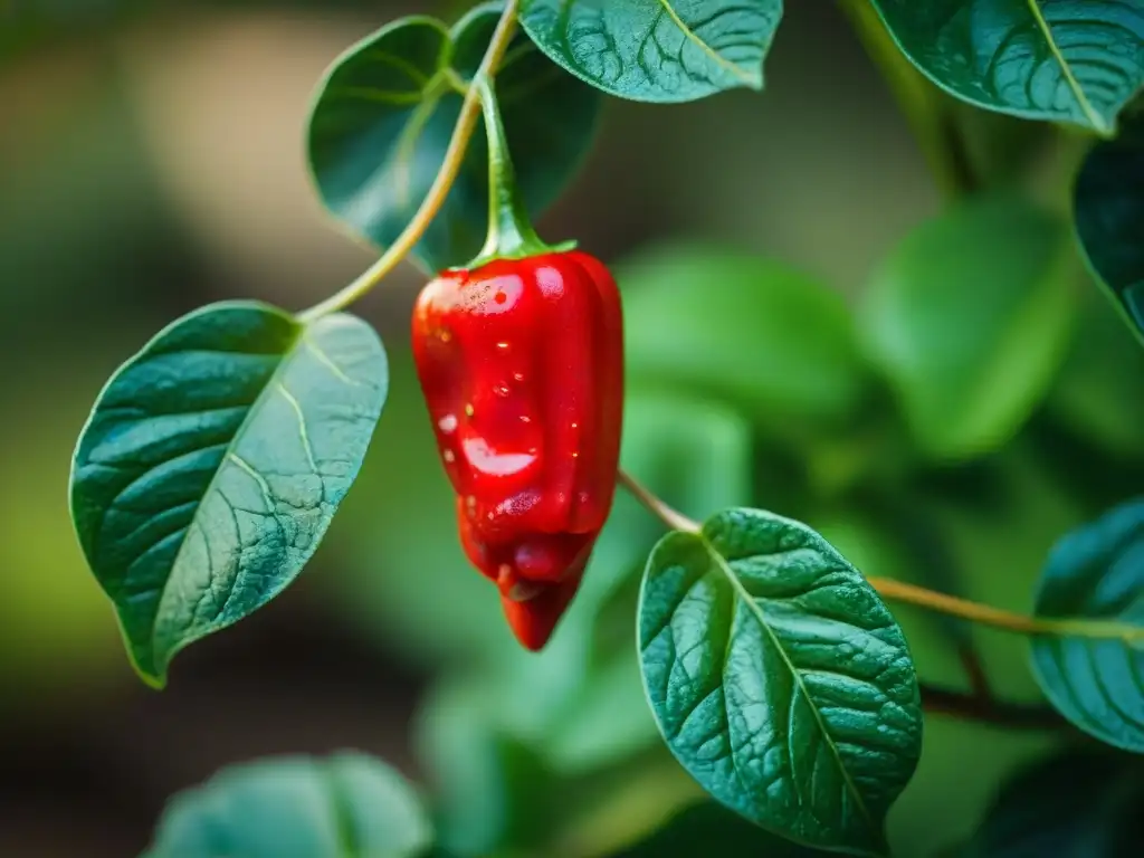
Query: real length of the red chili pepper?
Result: Roughly 5.2 centimetres.
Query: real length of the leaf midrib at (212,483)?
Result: Roughly 5.1 centimetres.
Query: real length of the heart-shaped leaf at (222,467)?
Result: Roughly 4.8 centimetres.
